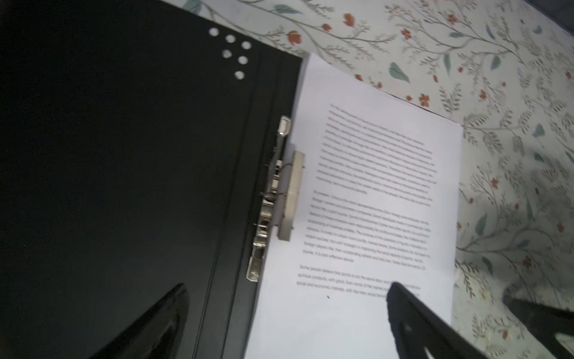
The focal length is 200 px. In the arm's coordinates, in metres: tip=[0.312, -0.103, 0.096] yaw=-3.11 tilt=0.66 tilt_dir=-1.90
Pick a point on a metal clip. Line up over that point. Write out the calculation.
Metal clip: pixel (292, 194)
Where the gripper would land: (260, 259)
Error right in the image ≈ 0.023 m
Error up in the image ≈ 0.049 m
Image right, in the arm's axes = (cos(yaw), sin(yaw)) = (cos(-3.11), sin(-3.11)) = (-1.000, -0.032)
Image up, in the arm's axes = (-sin(yaw), cos(yaw)) = (0.032, -1.000)
Move = error right × image right + error up × image up = 0.023 × (-1.000, -0.032) + 0.049 × (0.032, -1.000) = (-0.021, -0.050) m
Target = tip + move = (0.312, -0.103) + (-0.021, -0.050) = (0.291, -0.153) m
Distance to move = √((-0.021)² + (-0.050)²) = 0.054 m
Already lined up (within 0.02 m)? 0.054 ≥ 0.02, so no
